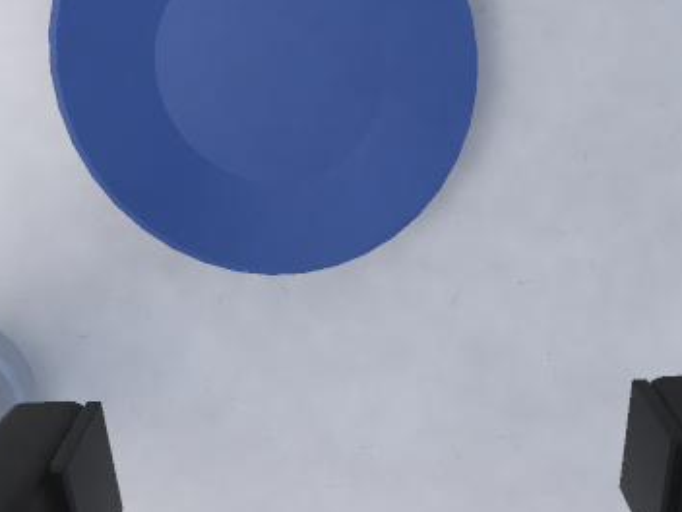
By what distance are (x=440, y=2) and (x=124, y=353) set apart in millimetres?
238

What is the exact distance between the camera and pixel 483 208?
40.7cm

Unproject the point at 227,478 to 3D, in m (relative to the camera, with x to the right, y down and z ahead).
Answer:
(-0.066, 0.129, 0.467)

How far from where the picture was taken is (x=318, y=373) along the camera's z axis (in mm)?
442

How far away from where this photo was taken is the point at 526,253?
41.6 cm

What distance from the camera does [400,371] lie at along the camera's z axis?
0.44 metres

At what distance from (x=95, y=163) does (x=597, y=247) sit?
24.6 cm

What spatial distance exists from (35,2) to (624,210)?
11.39 inches

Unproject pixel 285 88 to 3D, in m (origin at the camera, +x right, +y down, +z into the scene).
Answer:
(-0.025, -0.076, 0.382)

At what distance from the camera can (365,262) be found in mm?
418

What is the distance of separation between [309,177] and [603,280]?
16.2 centimetres

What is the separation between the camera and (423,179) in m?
0.38

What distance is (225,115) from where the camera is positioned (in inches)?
15.21

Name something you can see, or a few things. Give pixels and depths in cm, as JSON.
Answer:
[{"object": "plate", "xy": [264, 63], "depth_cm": 37.8}]

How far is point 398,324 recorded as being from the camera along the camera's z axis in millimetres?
431
